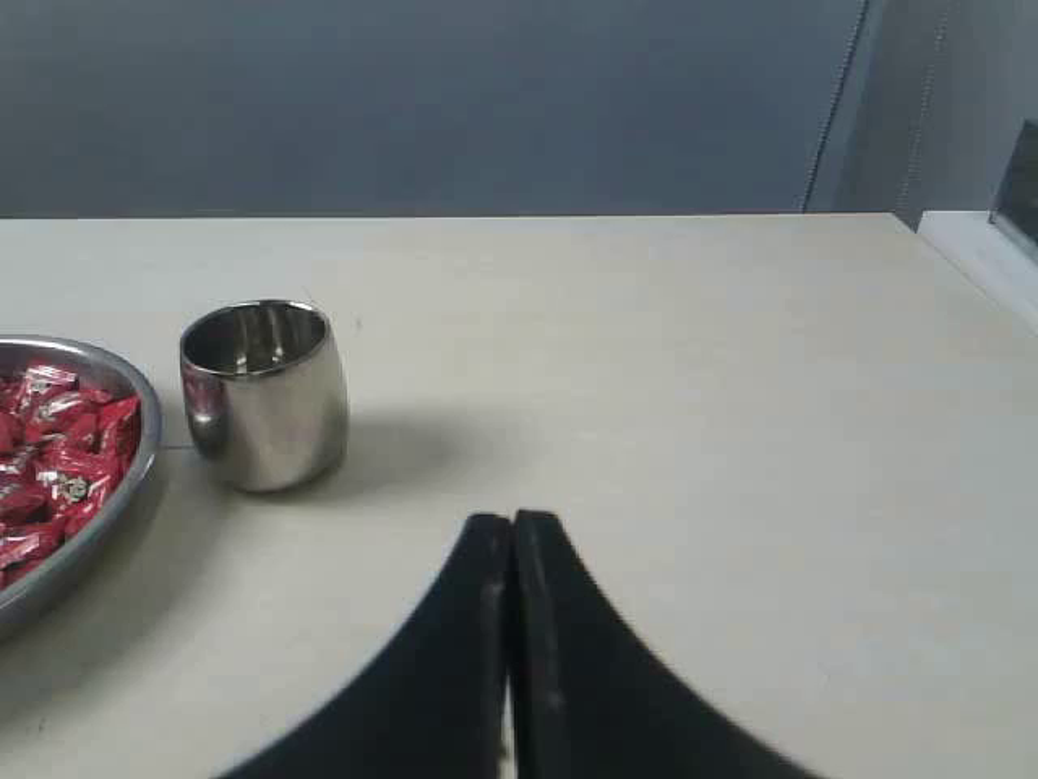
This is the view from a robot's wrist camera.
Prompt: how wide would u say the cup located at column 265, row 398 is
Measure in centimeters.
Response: Roughly 7.2 centimeters.

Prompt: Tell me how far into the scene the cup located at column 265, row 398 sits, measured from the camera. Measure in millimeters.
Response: Somewhere near 345 millimeters.

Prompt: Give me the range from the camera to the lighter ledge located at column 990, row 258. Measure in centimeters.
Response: The lighter ledge located at column 990, row 258 sits about 60.6 centimeters away.

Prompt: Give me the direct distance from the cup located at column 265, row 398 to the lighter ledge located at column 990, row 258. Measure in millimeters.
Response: ~540 millimeters

